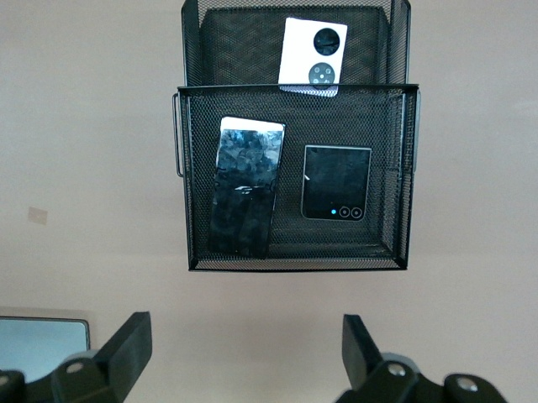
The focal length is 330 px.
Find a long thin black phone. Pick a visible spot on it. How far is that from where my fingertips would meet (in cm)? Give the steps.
Where the fingertips would meet: at (249, 321), depth ≈ 16.4 cm
Long thin black phone: at (249, 151), depth ≈ 37.5 cm
Ahead = object depth - fingertip depth = 37.5 - 16.4 = 21.1 cm
Right of the fingertips ≈ -1.4 cm
Down from the fingertips ≈ -11.9 cm
Straight-line distance = √(ahead² + right² + down²) = √(21.1² + (-1.4)² + (-11.9)²) = 24.3 cm
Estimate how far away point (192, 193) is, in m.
0.381
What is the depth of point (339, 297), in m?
0.530
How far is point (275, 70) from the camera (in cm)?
47.3
